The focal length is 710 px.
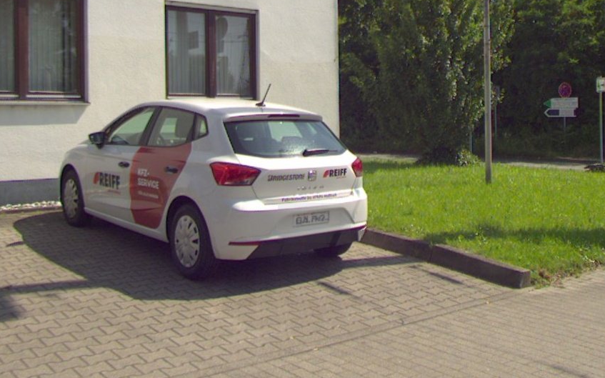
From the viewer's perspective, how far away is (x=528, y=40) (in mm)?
29465

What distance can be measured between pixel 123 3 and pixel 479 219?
5671 millimetres

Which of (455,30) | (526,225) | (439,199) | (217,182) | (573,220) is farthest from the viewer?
(455,30)

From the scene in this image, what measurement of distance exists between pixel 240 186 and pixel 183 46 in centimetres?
587

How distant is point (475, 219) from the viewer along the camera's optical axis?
7.92 m

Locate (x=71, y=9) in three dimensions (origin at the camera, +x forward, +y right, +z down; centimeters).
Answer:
(978, -323, -242)

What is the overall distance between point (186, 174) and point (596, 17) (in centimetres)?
2738

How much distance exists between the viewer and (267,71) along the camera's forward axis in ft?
37.7

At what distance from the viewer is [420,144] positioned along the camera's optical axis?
17607 mm

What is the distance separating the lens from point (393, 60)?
1666 cm

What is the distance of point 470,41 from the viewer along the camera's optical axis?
662 inches

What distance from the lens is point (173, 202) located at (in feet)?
20.5

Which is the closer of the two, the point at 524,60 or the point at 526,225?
the point at 526,225

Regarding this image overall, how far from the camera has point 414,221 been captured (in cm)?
780

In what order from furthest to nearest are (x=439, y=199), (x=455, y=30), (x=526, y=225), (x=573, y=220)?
(x=455, y=30) → (x=439, y=199) → (x=573, y=220) → (x=526, y=225)

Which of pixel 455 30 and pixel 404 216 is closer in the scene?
pixel 404 216

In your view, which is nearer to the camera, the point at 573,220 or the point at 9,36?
the point at 573,220

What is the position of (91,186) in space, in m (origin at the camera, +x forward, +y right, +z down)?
(7.54, -2.22, -0.04)

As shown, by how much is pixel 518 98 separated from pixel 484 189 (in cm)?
2137

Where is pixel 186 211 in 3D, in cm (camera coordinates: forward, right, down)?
(597, -96, 17)

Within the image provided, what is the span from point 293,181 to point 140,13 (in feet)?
17.4

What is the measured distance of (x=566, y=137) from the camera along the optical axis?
1110 inches

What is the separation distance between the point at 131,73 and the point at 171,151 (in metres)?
4.13
